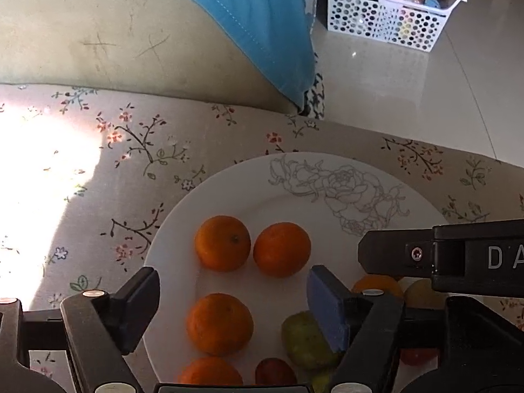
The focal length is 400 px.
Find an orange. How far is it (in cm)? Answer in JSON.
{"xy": [220, 325], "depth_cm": 18.6}
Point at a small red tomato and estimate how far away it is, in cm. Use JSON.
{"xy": [271, 371], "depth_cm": 17.8}
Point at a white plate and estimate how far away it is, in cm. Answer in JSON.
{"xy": [340, 198], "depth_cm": 26.4}
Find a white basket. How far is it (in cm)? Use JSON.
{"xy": [382, 18], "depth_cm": 104.7}
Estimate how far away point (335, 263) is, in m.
0.24
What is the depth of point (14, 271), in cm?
22.5
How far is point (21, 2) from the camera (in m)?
0.28
